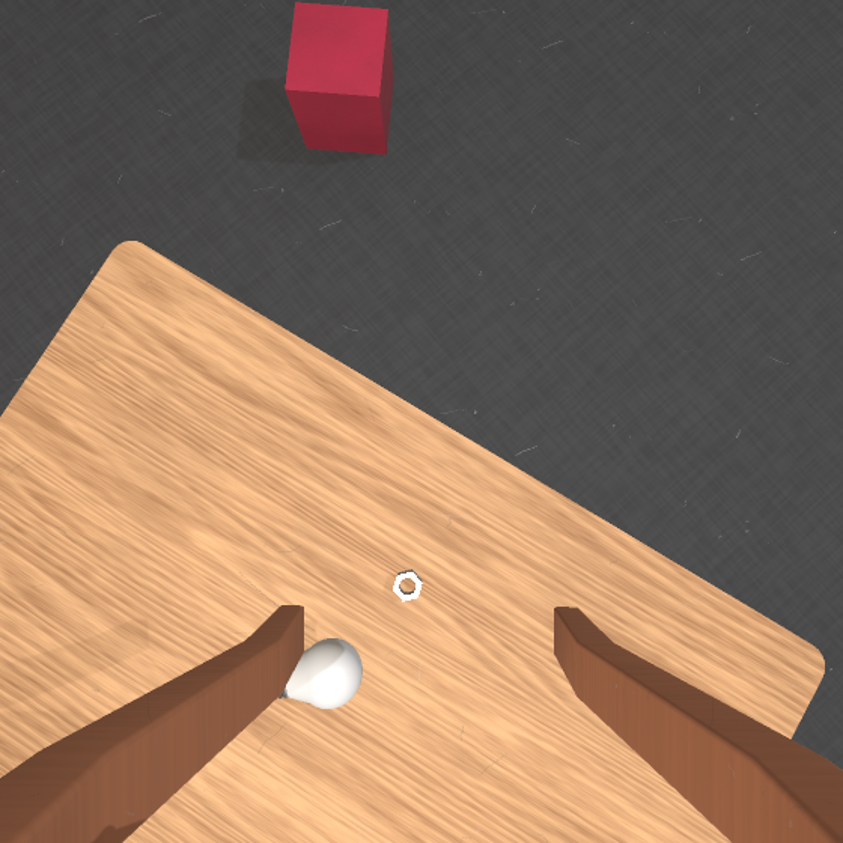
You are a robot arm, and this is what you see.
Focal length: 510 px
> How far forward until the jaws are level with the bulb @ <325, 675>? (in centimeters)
8.1 centimeters
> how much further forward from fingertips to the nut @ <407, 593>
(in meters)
0.109 meters
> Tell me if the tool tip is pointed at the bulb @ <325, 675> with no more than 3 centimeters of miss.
No
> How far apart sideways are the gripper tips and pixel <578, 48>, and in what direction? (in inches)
Right by 3.3 inches
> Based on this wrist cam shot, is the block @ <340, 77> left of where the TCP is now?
Yes
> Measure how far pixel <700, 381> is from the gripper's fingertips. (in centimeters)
20.6 centimeters
